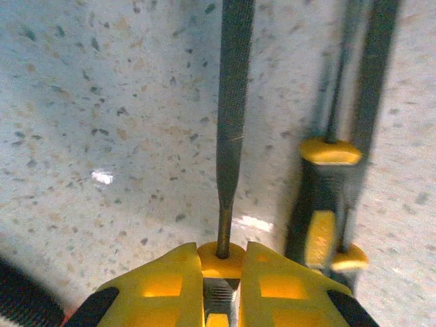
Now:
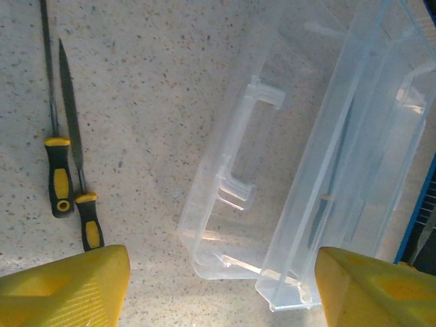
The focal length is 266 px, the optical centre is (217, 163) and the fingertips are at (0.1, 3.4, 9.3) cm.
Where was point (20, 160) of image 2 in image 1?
[249, 178]
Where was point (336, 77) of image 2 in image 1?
out of view
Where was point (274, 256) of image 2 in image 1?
out of view
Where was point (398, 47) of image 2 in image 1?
out of view
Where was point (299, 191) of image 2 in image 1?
out of view
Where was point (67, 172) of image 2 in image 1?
[335, 218]
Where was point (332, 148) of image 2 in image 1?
out of view
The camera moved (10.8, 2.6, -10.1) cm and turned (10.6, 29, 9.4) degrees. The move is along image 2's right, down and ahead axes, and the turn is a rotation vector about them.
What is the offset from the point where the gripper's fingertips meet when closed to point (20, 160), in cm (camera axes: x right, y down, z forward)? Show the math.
Same point in image 1: (249, 178)
Lens distortion: small
Corrected for the turn = (249, 178) rotated by (-10.6, -29, -9.4) degrees = (115, 238)
Shift in x = 115 - 20 = 95 px
Pixels from centre = 115 - 217 = -102 px
Depth = (focal length × move right - pixels from centre × move ahead) / shift = (266 × 10.8 - (-102) × (-10.1)) / 95 = (2872.8 - 1030.2) / 95 = 1842.6 / 95 = 19.4 cm
Right of the camera ≈ -14.6 cm
Down from the camera ≈ -0.2 cm
Offset = (right, down, depth) - fingertips = (-14.6, -0.2, 19.4) - (0.1, 3.4, 9.3) = (-14.7, -3.6, 10.1) cm
Between the fingers? no
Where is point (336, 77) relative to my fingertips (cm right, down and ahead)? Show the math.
Same point in image 1: out of view, so can't triangulate
Depth by eye ≈ 18.3 cm
Right of the camera = (x - centre x) × depth / focal length = (336 - 217) × 18.3 / 266 = 8.2 cm
Down from the camera = (y - centre y) × depth / focal length = (77 - 163) × 18.3 / 266 = -5.9 cm
Offset = (right, down, depth) - fingertips = (8.2, -5.9, 18.3) - (0.1, 3.4, 9.3) = (8.1, -9.3, 9.0) cm
Between the fingers? no
